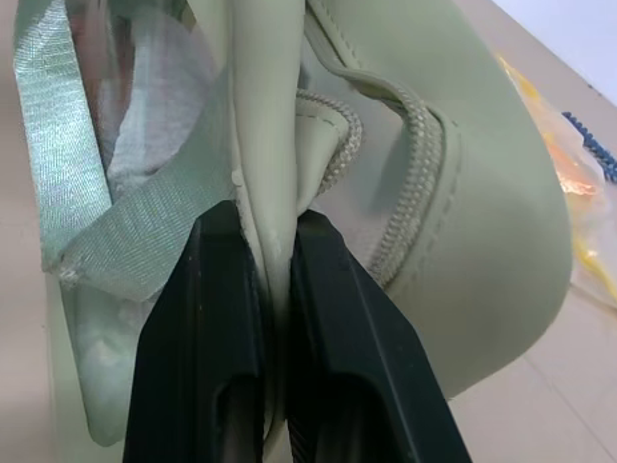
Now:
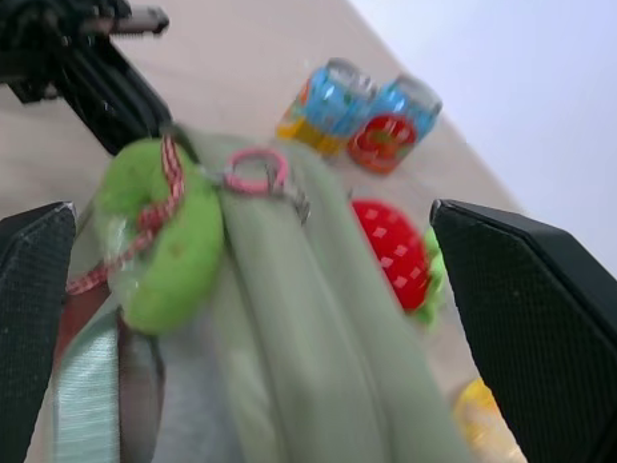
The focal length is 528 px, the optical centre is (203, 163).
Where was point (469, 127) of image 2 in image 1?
out of view
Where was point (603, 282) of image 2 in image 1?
on the gripper
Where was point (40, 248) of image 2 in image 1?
on the gripper
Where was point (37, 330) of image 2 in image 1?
on the gripper
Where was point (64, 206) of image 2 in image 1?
on the gripper
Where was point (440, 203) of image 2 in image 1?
on the gripper
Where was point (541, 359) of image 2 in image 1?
on the gripper
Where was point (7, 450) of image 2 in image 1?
on the gripper
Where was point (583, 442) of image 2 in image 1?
on the gripper
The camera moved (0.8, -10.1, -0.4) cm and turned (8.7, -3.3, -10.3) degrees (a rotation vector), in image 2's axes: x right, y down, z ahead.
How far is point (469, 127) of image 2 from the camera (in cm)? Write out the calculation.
Match in image 1: out of view, so can't triangulate
Depth ≈ 66.6 cm
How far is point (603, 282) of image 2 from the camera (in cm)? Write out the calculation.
Match in image 1: it moves with the camera, so can't triangulate
Depth ≈ 6.7 cm
